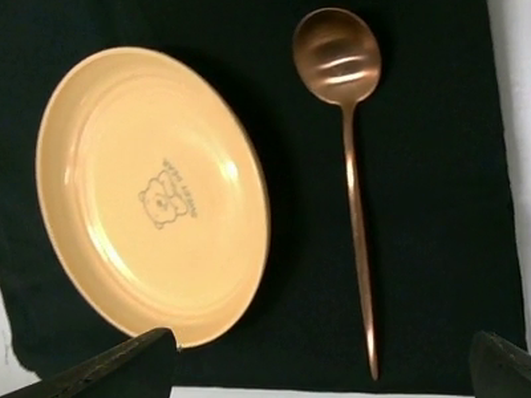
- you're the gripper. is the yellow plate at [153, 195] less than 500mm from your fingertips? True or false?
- True.
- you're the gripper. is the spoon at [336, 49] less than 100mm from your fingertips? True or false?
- False.
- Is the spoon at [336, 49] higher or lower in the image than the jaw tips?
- Higher.
